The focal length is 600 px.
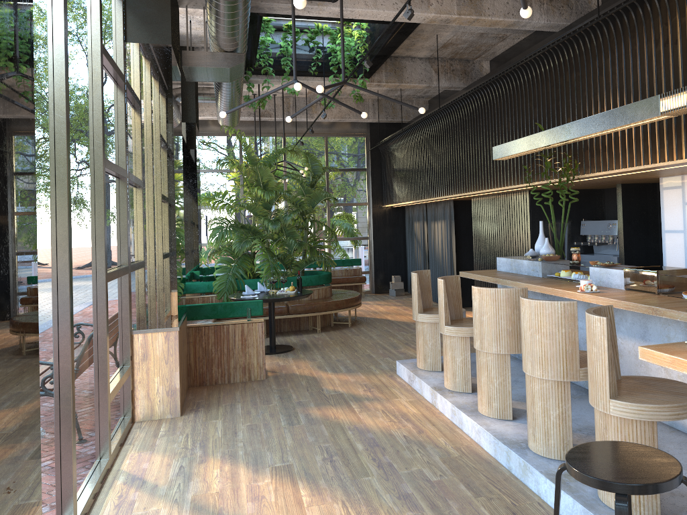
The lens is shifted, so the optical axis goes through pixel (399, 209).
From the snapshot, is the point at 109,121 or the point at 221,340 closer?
the point at 109,121

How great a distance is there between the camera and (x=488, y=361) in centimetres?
446

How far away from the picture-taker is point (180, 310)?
5.53m

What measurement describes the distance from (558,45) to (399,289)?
8.04 m

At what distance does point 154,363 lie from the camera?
16.9ft

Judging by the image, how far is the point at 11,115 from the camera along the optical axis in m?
1.31

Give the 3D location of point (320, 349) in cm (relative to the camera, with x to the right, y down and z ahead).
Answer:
(-105, 184, 783)

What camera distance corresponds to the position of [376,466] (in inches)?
157

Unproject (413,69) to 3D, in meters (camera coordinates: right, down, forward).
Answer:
(0.22, -2.39, 10.13)

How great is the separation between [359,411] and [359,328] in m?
4.20

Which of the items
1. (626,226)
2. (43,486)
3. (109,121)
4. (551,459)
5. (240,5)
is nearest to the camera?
(43,486)

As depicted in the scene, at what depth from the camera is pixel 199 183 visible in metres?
9.79

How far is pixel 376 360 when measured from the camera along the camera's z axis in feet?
23.3

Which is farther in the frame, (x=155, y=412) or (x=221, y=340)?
(x=221, y=340)

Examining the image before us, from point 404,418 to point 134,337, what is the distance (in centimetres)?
241

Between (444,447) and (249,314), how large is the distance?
2919 millimetres

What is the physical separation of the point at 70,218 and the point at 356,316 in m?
7.24

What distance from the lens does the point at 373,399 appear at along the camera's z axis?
18.0 feet

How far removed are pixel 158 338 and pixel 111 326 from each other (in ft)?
2.06

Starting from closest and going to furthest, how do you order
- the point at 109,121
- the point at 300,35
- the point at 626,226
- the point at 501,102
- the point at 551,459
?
the point at 551,459, the point at 109,121, the point at 626,226, the point at 501,102, the point at 300,35

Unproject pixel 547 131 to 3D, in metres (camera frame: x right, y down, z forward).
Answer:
(1.39, -0.75, 5.63)

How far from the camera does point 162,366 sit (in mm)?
5166
